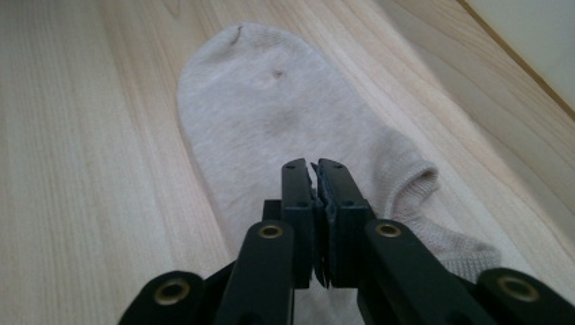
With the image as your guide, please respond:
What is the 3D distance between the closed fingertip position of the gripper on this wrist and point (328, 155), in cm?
2.8

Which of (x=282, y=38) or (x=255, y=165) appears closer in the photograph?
(x=255, y=165)

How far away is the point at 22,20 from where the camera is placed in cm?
18.1

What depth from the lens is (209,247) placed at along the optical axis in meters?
0.12

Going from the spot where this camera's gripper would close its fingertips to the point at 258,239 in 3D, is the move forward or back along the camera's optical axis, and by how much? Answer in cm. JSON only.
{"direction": "back", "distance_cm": 5.3}

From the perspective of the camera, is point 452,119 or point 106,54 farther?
point 106,54

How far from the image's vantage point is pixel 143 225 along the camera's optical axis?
0.423 feet

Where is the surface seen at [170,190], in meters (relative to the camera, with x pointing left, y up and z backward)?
(0.053, -0.013, -0.134)

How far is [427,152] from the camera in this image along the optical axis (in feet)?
0.44

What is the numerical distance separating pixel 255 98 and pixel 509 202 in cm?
12.4

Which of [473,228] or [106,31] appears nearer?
[473,228]

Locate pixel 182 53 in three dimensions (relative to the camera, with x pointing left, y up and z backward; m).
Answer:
(0.059, 0.061, -0.164)

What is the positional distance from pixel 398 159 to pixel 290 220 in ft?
0.19

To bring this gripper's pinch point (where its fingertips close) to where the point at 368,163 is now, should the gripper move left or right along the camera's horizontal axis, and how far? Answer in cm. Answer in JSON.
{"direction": "right", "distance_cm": 2.7}

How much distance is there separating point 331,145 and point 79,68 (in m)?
0.15

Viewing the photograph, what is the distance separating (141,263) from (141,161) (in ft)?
0.15

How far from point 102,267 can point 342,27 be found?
16.8 cm

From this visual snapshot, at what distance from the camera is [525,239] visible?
11.9 cm

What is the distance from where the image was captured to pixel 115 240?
0.13 m

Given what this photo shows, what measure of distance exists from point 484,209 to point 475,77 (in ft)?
0.23

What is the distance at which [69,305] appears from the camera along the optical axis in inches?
4.65

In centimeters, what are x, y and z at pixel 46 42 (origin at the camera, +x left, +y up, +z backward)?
(14.2, 7.1, -17.3)

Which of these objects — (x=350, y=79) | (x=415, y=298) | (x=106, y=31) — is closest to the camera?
(x=415, y=298)

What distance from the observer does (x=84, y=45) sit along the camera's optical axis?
171 mm

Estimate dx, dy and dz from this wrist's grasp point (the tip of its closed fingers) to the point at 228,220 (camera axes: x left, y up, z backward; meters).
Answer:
(0.034, -0.018, -0.015)

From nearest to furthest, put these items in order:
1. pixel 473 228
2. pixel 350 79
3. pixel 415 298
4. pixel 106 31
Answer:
pixel 415 298, pixel 473 228, pixel 350 79, pixel 106 31

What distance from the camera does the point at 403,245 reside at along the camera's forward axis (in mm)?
58
